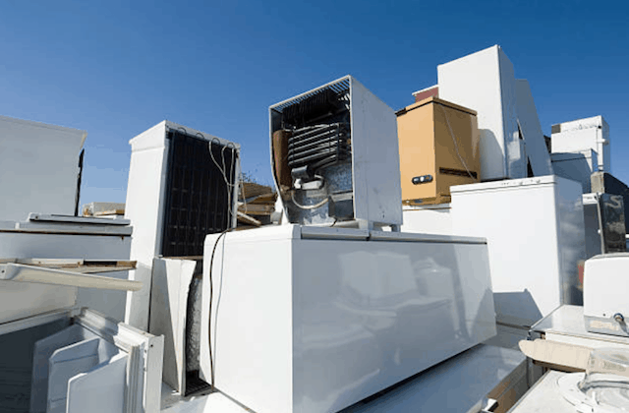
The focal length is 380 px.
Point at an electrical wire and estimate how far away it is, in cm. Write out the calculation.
Pixel: (209, 316)
Opposite edges: (213, 388), (223, 231)
Span in pixels = sqrt((223 - 213)^2 + (388 - 231)^2) = 157 px
True span: about 77.2 cm
Distance from the camera = focal length * true span / span in pixels = 380 * 77.2 / 157 = 186.9 cm
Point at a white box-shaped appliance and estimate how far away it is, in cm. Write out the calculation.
Pixel: (176, 200)
Opposite edges: (133, 324), (200, 133)
Span in pixels = sqrt((200 - 133)^2 + (324 - 133)^2) = 202 px
True span: about 142.5 cm
Distance from the camera = focal length * true span / span in pixels = 380 * 142.5 / 202 = 268.1 cm
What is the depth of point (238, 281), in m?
1.723
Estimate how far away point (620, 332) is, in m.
2.011
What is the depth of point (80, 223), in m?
2.586
